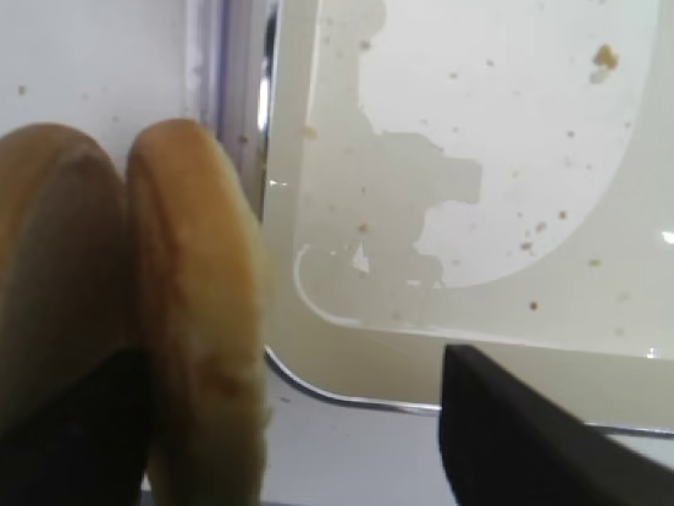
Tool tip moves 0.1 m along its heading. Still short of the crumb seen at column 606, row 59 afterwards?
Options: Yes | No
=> No
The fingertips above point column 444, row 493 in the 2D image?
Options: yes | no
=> yes
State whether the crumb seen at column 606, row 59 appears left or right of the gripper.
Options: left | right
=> right
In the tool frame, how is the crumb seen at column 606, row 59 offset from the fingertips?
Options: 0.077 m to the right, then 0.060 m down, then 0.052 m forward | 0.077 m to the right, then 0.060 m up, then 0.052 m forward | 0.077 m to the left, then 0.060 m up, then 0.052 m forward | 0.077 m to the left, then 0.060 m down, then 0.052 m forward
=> 0.077 m to the right, then 0.060 m up, then 0.052 m forward
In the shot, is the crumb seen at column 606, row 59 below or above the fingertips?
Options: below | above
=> above
